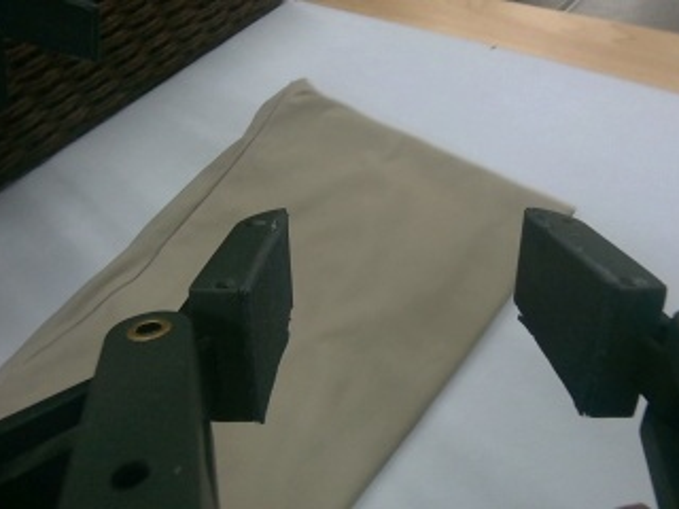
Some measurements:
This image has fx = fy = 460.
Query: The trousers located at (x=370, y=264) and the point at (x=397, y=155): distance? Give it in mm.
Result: I'd say 78 millimeters.
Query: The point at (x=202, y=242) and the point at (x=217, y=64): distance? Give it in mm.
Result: I'd say 188 millimeters.
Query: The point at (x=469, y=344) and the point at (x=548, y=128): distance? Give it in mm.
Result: I'd say 145 millimeters.
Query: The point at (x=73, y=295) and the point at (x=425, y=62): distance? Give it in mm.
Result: I'd say 263 millimeters.
